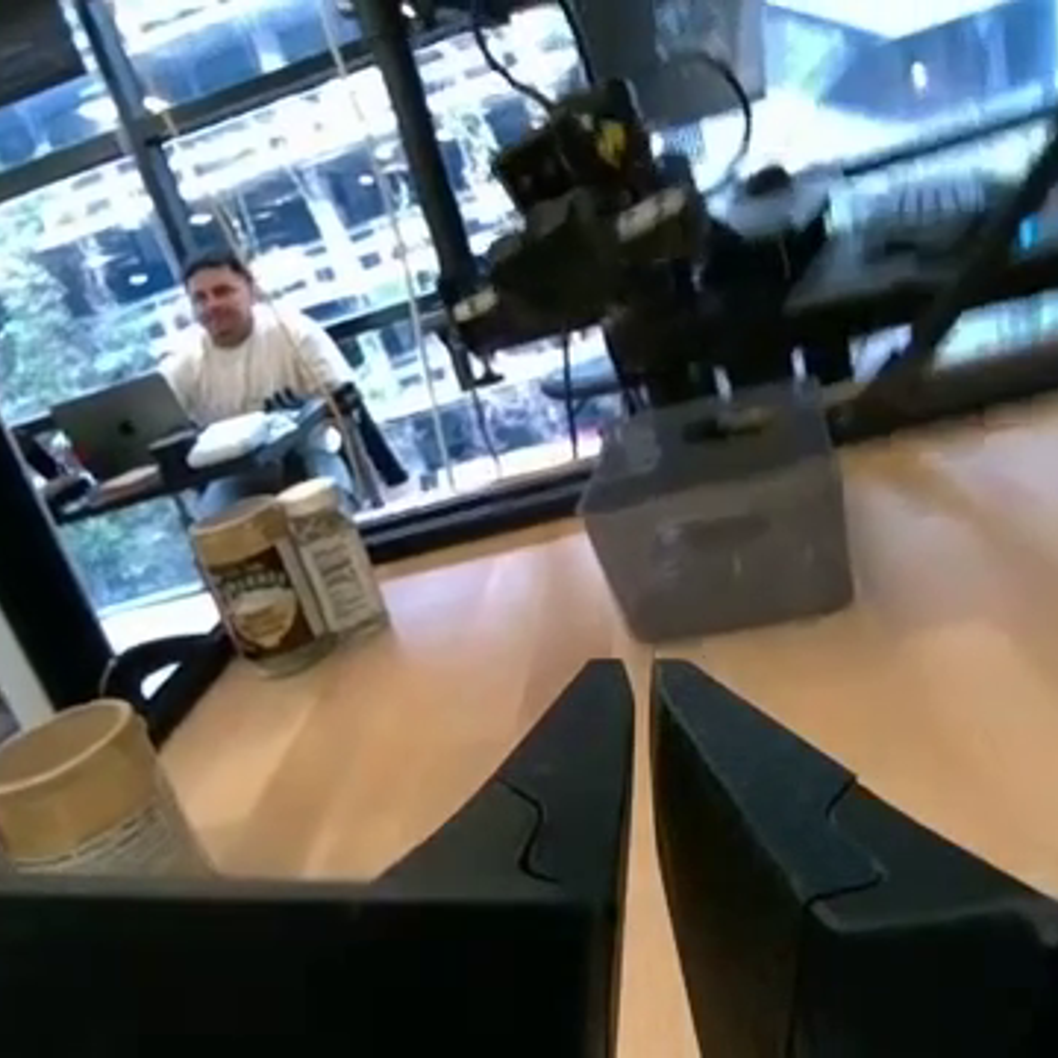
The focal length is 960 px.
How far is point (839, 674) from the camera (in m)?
0.442
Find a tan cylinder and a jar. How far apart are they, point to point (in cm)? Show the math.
Tan cylinder: at (74, 792), depth ≈ 32.9 cm
Jar: at (333, 556), depth ≈ 63.4 cm
Offset across the image ≈ 8.1 cm
Depth offset = 63.4 − 32.9 = 30.5 cm
Straight-line distance = √(offset across the image² + depth offset²) = √(8.1² + 30.5²) = 31.6 cm
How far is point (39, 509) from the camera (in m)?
1.379
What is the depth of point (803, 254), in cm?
111.2
